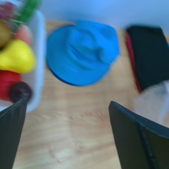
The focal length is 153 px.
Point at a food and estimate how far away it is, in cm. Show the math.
Pixel: (13, 56)
Endpoints: (11, 71), (17, 39)
Size in pixels = sqrt((17 - 11)^2 + (71 - 39)^2) = 33 px
Real size ≈ 7.0 cm
Distance from the camera = focal length * real size / size in pixels = 153 * 7.0 / 33 = 32.5 cm
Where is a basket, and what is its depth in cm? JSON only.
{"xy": [37, 70], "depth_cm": 34.8}
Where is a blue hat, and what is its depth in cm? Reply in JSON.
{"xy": [81, 53], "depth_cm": 42.4}
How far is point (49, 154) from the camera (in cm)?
42.1
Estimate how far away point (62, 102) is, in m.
0.47
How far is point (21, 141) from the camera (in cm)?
40.0
